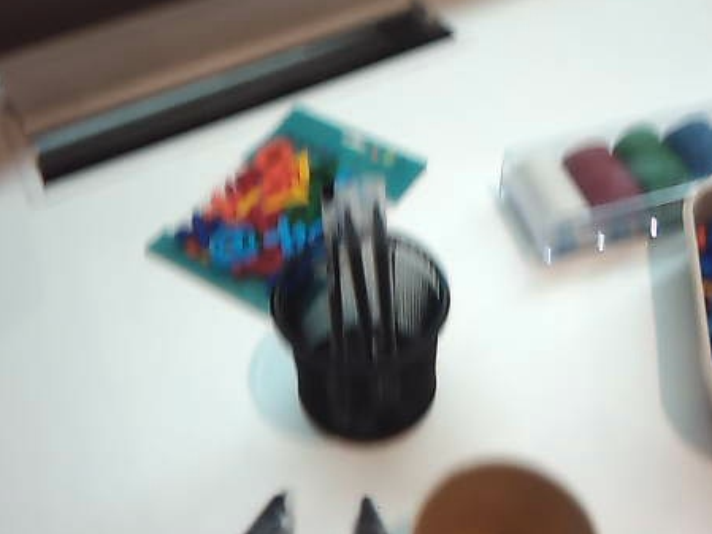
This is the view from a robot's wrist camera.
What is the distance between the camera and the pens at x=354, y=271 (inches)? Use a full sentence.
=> The distance from the camera to the pens at x=354, y=271 is 14.8 in.
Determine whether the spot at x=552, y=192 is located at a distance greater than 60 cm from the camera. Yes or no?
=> no
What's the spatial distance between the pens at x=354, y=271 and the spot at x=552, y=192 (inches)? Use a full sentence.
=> The segment joining the pens at x=354, y=271 and the spot at x=552, y=192 has a length of 6.8 in.
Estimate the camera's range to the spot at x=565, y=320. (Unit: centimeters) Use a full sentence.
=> The spot at x=565, y=320 has a depth from the camera of 45.9 cm.
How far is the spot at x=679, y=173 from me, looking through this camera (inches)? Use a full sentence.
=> In camera coordinates, the spot at x=679, y=173 has a depth of 19.0 in.
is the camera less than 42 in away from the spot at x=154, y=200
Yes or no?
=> yes
